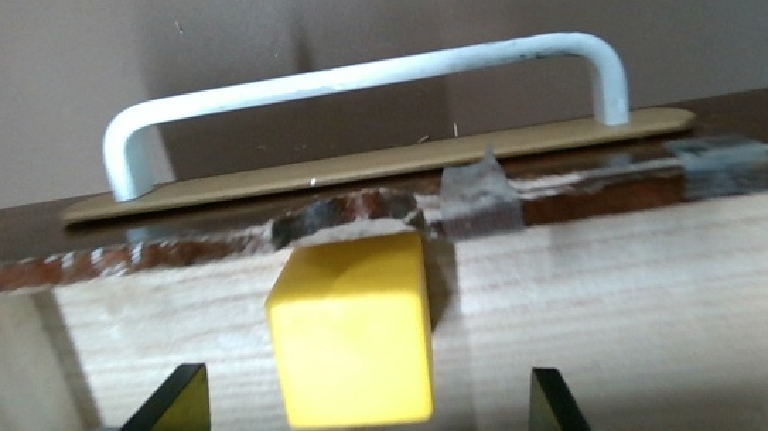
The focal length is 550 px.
The distance from the gripper fingertips to the handle @ (364, 81) is what?
around 8.9 cm
How far is the yellow block @ (352, 328) beyond where the jaws currently end, along the gripper axis?
around 1.5 cm
teleop check: sideways distance from claw to the yellow block @ (352, 328)?
left: 0.8 cm
tell me up or down in the wrist image to point at the yellow block @ (352, 328)
up
